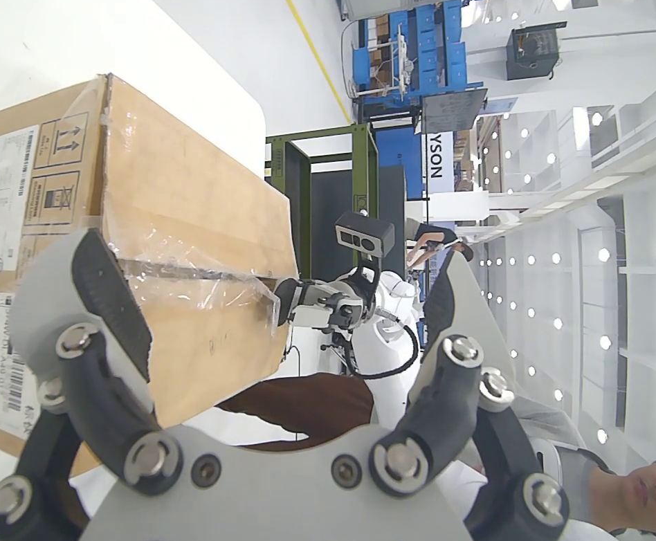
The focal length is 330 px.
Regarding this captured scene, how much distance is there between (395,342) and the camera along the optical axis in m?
0.471

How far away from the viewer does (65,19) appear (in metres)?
0.274

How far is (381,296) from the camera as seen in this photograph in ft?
1.577

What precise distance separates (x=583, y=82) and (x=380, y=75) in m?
2.571

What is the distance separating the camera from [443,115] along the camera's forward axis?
4.377m

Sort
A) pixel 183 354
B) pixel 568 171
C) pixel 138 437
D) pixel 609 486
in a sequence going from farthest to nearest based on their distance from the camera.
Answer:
pixel 568 171 → pixel 609 486 → pixel 183 354 → pixel 138 437

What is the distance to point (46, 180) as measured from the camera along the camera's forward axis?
17.9cm

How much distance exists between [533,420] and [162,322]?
1.075 meters

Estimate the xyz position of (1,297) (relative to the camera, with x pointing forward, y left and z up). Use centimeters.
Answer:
(18.8, 21.7, -2.0)

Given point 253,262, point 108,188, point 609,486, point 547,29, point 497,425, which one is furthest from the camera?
point 547,29

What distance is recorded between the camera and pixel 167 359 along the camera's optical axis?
233 millimetres

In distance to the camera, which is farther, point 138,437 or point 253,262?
point 253,262

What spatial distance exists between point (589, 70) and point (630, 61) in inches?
19.07

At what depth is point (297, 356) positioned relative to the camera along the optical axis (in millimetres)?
2894

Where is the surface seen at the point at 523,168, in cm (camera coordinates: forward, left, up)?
(598.3, -338.9, 177.7)

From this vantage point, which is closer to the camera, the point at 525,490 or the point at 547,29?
the point at 525,490

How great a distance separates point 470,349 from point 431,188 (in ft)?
20.171

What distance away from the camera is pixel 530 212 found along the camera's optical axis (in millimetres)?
5924

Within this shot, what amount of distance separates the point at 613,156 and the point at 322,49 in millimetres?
4213

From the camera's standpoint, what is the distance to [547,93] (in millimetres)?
4354

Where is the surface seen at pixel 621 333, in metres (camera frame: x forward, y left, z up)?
(4.779, -3.900, -0.831)

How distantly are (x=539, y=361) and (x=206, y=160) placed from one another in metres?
6.813

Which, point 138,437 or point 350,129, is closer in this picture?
point 138,437
